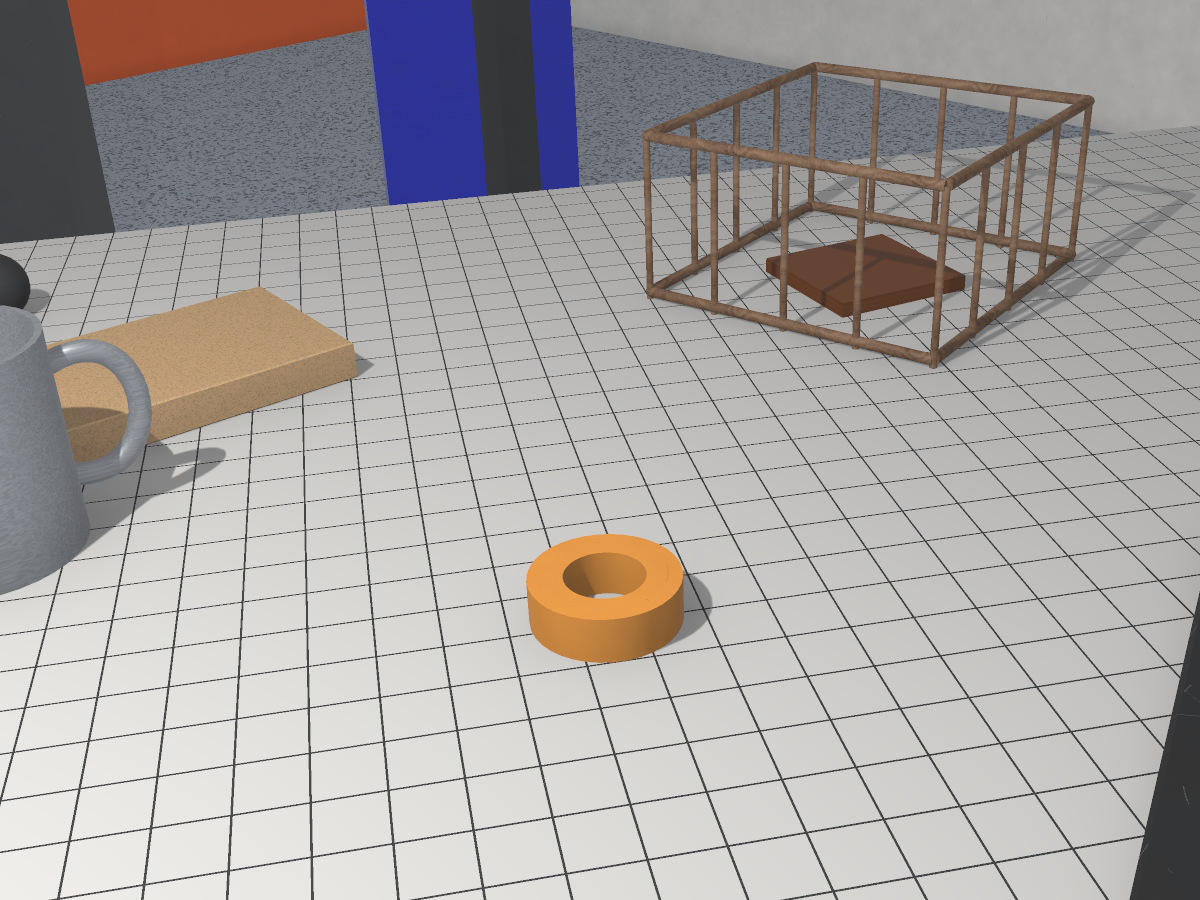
Say how far the box at (202, 368) is from the surface at (294, 160). [centimetres]
274.2
For this photo, is the surface at (425, 820) or the mug at (43, 449) closer to the camera?
surface at (425, 820)
Report the depth value at the box at (202, 368). [centimetres]
72.6
how far the tile at (883, 275) from the mug at (43, 449)
[centimetres]
47.6
Need depth of the tile at (883, 275) from the camera. [centimetres]
83.1
Compute the depth of the surface at (746, 533) in camera coordinates. [centimetres]
60.1
The surface at (1044, 147) — depth in centimetres?
107.2
